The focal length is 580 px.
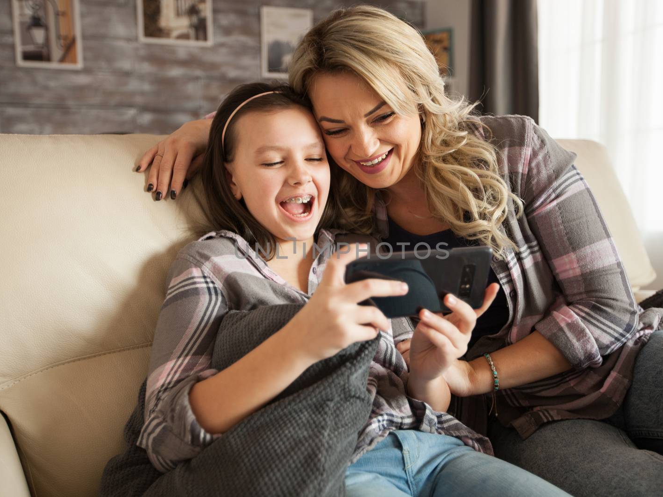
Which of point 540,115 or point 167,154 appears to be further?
point 540,115

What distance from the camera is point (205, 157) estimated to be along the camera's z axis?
1.27 m

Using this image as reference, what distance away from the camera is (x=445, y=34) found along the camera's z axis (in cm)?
414

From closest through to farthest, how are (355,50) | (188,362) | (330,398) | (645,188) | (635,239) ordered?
(330,398) < (188,362) < (355,50) < (635,239) < (645,188)

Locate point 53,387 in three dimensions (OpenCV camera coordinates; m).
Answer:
(-0.51, 0.25, 1.07)

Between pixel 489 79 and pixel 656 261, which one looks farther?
pixel 489 79

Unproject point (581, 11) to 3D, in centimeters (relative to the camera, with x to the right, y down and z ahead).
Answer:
(129, -122, 298)

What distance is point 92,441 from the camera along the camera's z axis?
1.06 meters

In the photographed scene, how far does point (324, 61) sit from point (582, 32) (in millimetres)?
2307

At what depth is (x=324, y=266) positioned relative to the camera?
128cm

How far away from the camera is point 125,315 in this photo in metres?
1.14

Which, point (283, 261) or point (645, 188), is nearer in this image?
point (283, 261)

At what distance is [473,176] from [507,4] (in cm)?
241

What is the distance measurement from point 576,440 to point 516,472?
0.23m

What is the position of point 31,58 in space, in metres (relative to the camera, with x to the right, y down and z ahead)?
(-1.85, -1.17, 3.63)

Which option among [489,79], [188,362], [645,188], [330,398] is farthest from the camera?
[489,79]

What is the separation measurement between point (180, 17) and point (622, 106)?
274 cm

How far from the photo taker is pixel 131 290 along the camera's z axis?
115 cm

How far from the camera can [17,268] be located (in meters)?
1.06

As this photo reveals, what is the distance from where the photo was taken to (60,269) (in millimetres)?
1093

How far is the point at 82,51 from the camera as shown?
370cm

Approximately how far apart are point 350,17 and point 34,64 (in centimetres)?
313

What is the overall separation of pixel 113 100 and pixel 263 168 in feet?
9.87
